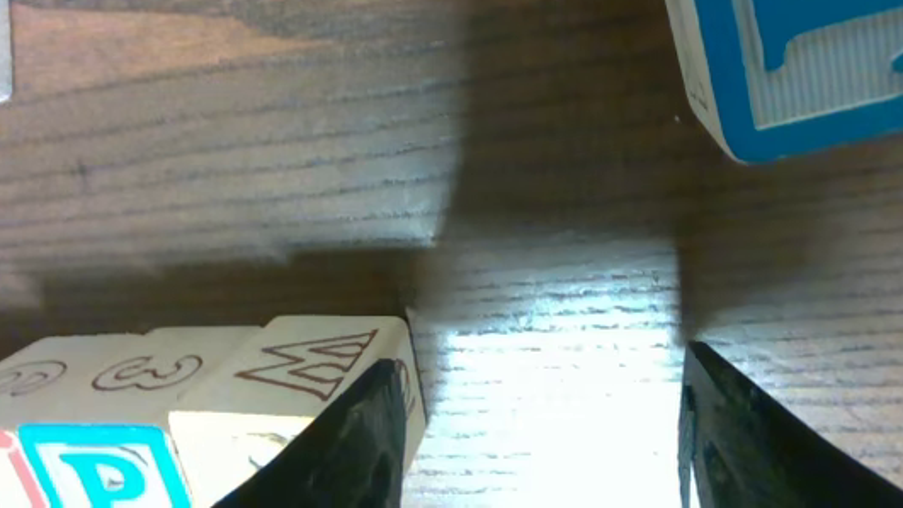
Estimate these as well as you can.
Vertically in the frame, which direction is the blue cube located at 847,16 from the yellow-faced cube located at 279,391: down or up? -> up
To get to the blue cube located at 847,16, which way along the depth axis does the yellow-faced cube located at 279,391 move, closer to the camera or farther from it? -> closer
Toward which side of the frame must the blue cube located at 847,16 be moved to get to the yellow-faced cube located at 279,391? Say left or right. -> left
